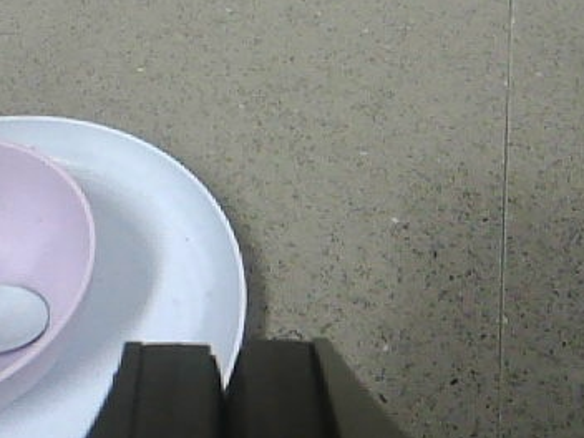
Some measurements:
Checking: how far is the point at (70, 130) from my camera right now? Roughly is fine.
42 cm
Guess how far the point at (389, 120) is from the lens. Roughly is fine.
48 cm
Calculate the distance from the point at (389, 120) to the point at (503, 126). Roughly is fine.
7 cm
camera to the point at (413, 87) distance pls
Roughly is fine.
50 cm
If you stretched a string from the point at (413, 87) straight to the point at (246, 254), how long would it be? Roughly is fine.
16 cm
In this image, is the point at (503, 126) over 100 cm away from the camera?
Nope
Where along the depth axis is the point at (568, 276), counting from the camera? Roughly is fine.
41 cm
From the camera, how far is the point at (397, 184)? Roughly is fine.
44 cm
